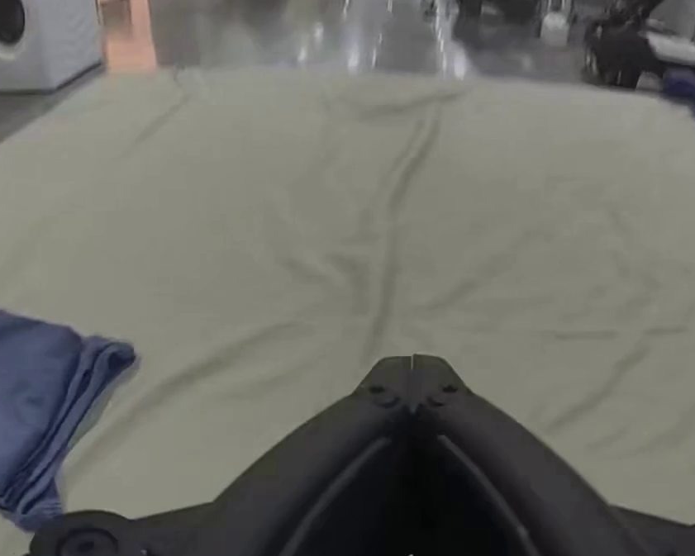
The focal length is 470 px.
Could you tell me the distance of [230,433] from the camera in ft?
1.194

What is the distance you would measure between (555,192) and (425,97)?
39.8 cm

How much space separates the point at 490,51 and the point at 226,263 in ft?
9.728

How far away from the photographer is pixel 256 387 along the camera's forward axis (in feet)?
1.307

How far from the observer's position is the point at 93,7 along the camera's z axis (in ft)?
7.549

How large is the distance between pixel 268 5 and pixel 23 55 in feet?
9.162

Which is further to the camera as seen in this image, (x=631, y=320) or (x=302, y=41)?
(x=302, y=41)

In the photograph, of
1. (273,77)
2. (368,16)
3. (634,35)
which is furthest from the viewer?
(368,16)

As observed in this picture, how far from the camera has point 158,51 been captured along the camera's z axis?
2.970m

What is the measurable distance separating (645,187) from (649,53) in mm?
2134

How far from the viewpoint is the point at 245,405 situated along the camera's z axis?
0.385m

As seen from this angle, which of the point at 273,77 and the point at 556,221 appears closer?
the point at 556,221

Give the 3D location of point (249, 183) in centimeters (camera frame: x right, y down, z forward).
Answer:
(-13.8, -12.7, 64.3)

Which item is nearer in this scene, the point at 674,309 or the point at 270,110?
the point at 674,309

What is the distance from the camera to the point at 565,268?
0.495 meters

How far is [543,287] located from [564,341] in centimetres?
7.8

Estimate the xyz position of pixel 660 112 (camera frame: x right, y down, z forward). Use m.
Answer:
(0.720, -0.349, 0.864)

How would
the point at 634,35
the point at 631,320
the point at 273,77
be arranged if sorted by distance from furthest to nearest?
the point at 634,35 > the point at 273,77 > the point at 631,320

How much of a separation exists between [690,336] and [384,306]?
320 millimetres

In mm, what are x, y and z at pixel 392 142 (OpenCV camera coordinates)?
(71, -218, 734)

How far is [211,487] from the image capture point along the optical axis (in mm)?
328

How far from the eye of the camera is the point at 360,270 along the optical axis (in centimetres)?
50.5

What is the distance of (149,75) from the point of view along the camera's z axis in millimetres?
1027
